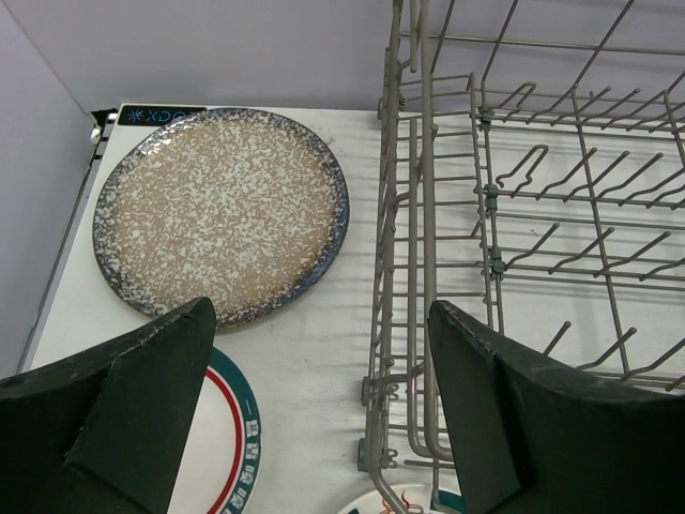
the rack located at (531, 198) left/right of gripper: right
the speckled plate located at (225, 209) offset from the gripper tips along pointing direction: 25.6 cm
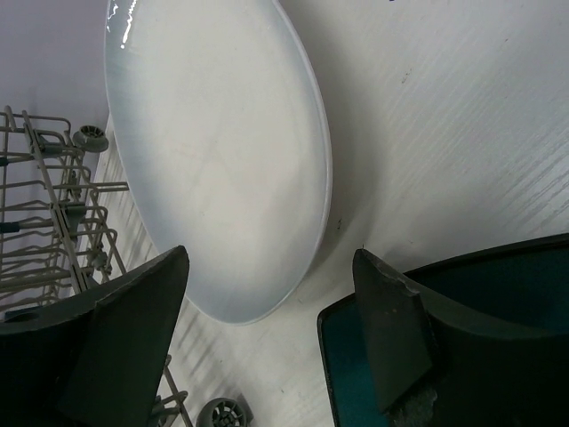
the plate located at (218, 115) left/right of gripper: left
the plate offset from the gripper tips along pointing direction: 14.1 cm
